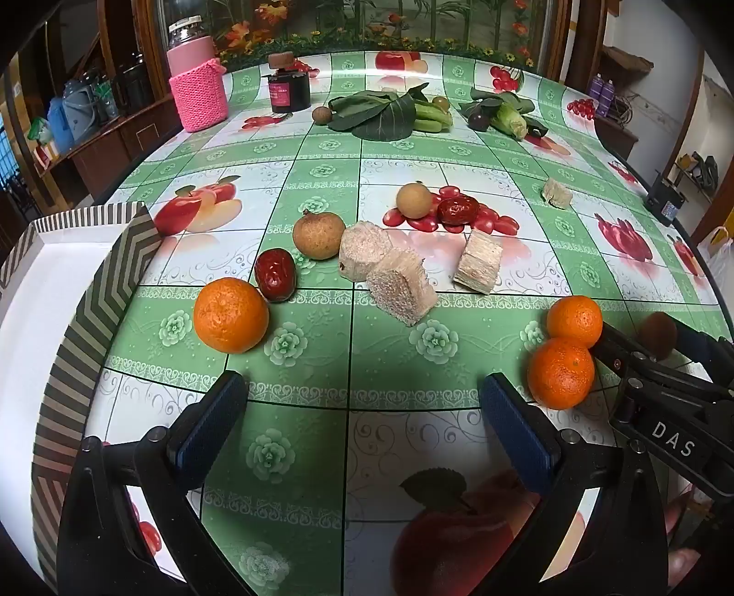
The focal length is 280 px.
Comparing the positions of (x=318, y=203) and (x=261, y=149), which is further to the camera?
(x=261, y=149)

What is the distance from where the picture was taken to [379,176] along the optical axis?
0.672ft

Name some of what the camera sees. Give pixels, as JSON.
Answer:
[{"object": "striped box", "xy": [115, 275]}]

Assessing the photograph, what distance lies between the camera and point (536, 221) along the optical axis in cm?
18.1

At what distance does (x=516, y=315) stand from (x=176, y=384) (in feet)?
0.576

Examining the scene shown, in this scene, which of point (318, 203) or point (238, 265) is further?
point (318, 203)

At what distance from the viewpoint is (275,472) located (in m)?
0.091

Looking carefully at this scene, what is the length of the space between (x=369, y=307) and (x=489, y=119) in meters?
0.318

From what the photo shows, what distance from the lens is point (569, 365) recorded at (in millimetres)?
90

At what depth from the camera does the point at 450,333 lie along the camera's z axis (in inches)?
5.08

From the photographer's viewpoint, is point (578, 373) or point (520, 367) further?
point (520, 367)

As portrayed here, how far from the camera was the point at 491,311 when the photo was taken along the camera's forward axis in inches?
5.36

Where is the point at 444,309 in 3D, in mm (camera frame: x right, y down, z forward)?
(40, 5, 137)

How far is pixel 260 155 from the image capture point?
0.769 ft

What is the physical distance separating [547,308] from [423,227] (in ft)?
0.298

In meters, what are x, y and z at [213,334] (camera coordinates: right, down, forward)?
(-0.060, 0.014, 0.102)

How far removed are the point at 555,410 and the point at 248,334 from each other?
135mm

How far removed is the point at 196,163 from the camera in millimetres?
239
